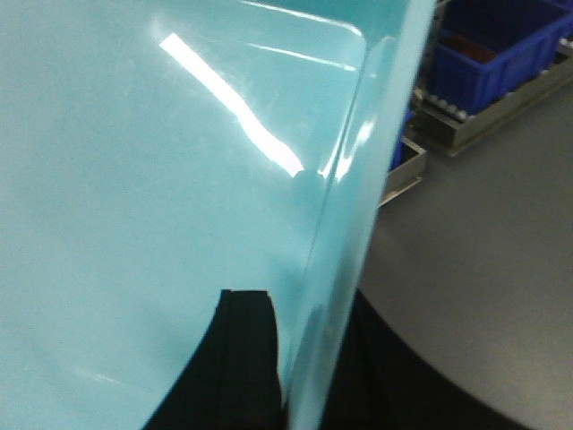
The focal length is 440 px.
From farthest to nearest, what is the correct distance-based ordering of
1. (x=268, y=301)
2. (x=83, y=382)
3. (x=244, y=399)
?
1. (x=83, y=382)
2. (x=268, y=301)
3. (x=244, y=399)

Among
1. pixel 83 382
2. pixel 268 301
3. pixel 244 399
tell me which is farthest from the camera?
pixel 83 382

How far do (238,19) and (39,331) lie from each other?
0.144 meters

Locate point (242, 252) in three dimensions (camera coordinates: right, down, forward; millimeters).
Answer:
(-17, 20, 175)

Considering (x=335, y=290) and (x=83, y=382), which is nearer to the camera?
(x=335, y=290)

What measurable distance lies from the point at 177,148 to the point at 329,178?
0.064m

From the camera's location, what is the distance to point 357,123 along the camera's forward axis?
148 mm

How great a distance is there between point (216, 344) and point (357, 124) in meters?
0.090

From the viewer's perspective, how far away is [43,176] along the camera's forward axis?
0.599 ft

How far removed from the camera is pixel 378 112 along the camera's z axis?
0.333 feet

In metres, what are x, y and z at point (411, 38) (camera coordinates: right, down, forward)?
(0.028, -0.037, 0.100)

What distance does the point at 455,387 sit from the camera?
71 mm

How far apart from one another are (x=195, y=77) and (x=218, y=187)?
0.047 m

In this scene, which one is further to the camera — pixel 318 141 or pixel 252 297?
pixel 318 141

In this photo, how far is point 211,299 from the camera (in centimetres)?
17.2

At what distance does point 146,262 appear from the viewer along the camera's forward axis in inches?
6.88

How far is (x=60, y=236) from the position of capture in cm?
17.7

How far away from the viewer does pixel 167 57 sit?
184 mm

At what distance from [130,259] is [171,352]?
0.129 feet

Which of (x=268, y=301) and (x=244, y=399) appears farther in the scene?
(x=268, y=301)

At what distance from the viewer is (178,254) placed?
6.90 inches

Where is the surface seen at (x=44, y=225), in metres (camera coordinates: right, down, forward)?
(-0.096, 0.010, 0.178)

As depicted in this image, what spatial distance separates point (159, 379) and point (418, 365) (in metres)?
0.121
